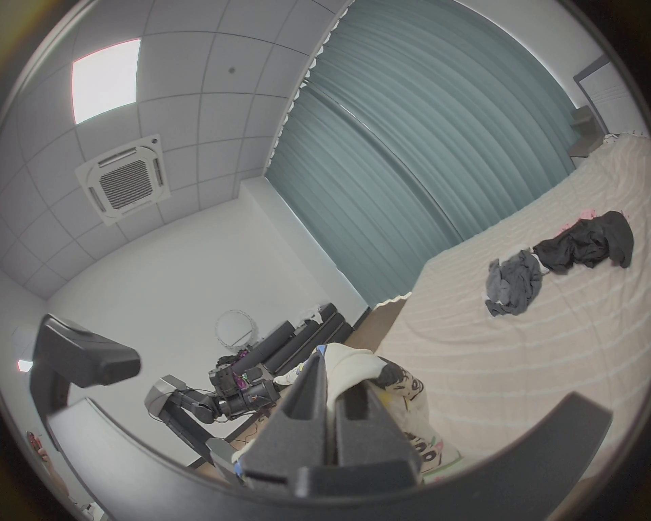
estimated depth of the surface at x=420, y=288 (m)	1.17
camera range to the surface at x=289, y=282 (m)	2.59
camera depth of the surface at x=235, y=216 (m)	2.65
